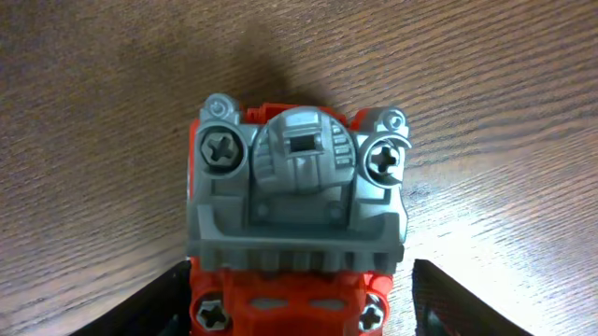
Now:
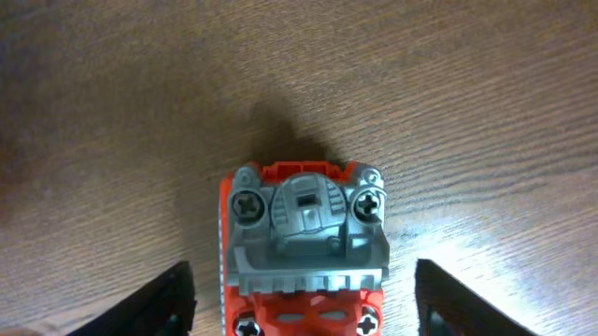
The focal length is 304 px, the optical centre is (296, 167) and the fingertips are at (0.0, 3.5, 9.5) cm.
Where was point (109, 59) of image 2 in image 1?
out of view
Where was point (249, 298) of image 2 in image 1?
[215, 274]
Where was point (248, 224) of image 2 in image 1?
[219, 174]
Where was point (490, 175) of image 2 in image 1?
[516, 118]
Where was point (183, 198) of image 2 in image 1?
[145, 155]
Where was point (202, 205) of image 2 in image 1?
[168, 164]
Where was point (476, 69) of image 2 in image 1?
out of view
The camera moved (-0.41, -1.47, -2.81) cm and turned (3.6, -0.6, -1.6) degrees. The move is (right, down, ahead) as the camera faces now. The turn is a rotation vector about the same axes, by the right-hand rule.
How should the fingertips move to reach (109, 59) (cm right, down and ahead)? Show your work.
Match in image 1: out of view, so can't triangulate
Depth ≈ 14.8 cm
Right of the camera = (x − centre x) × depth ÷ focal length = (109 − 296) × 14.8 ÷ 304 = -9.1 cm
Down from the camera = (y − centre y) × depth ÷ focal length = (59 − 167) × 14.8 ÷ 304 = -5.3 cm
Offset = (right, down, depth) − fingertips = (-9.1, -5.3, 14.8) − (0.0, 3.5, 9.5) = (-9.1, -8.8, 5.3) cm
Would the fingertips close on that exact spot? no
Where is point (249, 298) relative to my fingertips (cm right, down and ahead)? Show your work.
Match in image 1: (215, 274)
Lens distortion: small
Corrected for the turn = (215, 274) rotated by (-3.6, 0.6, 1.6) degrees = (213, 293)
Shift in x = 213 − 249 = -36 px
Pixels from centre = 213 − 296 = -83 px
Depth = (focal length × move right − pixels from centre × move ahead) ÷ shift = (304 × (-0.41) − (-83) × (-2.81)) ÷ (-36) = (-124.64 − 233.23) ÷ (-36) = -357.87 ÷ (-36) = 9.9 cm
Right of the camera = (x − centre x) × depth ÷ focal length = (249 − 296) × 9.9 ÷ 304 = -1.5 cm
Down from the camera = (y − centre y) × depth ÷ focal length = (298 − 167) × 9.9 ÷ 304 = 4.3 cm
Offset = (right, down, depth) − fingertips = (-1.5, 4.3, 9.9) − (0.0, 3.5, 9.5) = (-1.5, 0.8, 0.4) cm
Would the fingertips close on that exact spot? yes
